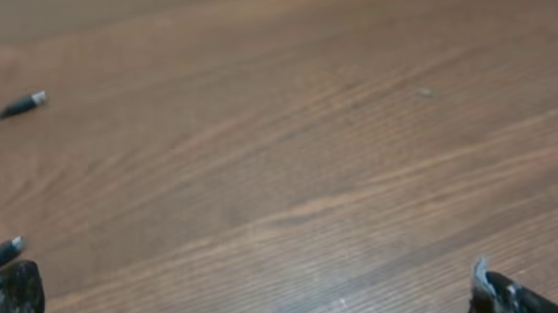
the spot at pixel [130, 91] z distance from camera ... 18.1 in
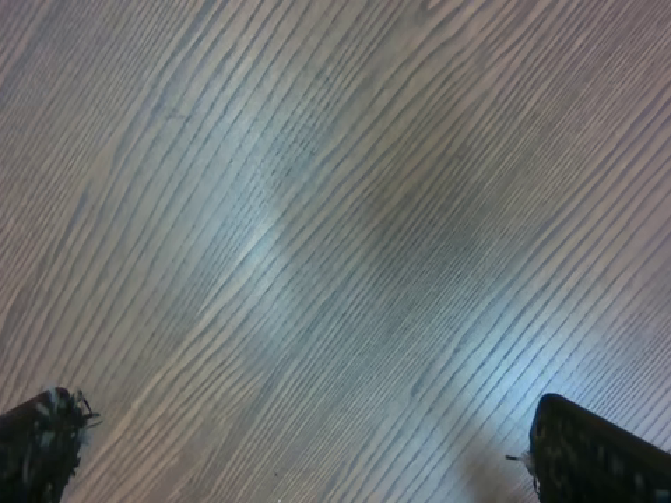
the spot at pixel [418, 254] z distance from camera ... 13.2 in
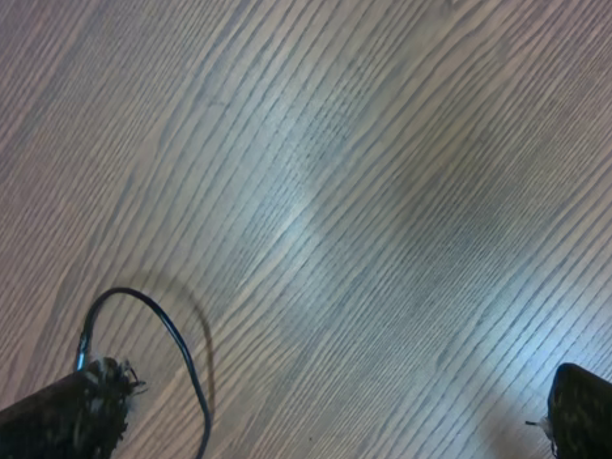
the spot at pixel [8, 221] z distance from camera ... 14.3 in
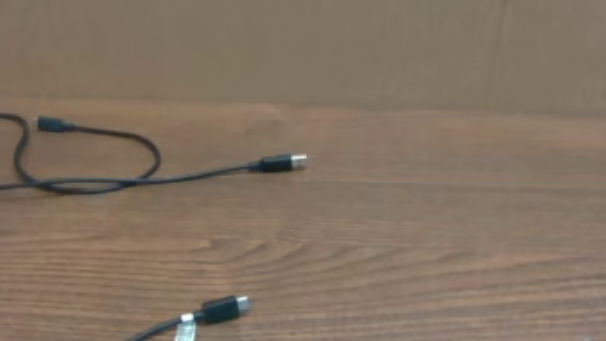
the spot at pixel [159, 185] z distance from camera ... 18.4 in
